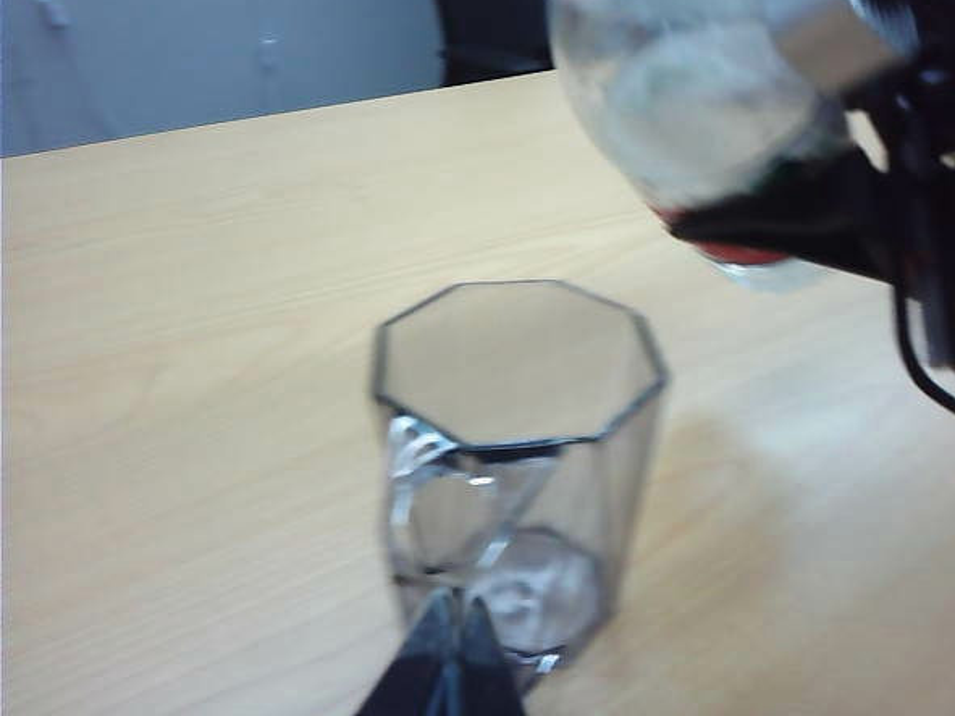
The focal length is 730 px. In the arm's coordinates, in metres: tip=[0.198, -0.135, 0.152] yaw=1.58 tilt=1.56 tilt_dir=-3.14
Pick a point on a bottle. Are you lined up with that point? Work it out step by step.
Bottle: at (681, 86)
Spot straight below the gripper: below the image
Gap right in the image ≈ 0.050 m
Gap up in the image ≈ 0.142 m
Image right, in the arm's axes = (cos(yaw), sin(yaw)) = (cos(1.58), sin(1.58)) = (-0.009, 1.000)
Image up, in the arm's axes = (-sin(yaw), cos(yaw)) = (-1.000, -0.009)
Move = gap right × image right + gap up × image up = 0.050 × (-0.009, 1.000) + 0.142 × (-1.000, -0.009) = (-0.142, 0.049) m
New position = tip + move = (0.198, -0.135) + (-0.142, 0.049) = (0.056, -0.086) m
Length of the move = √((-0.142)² + 0.049²) = 0.150 m
Lined up (within 0.02 m)? 0.150 ≥ 0.02, so no
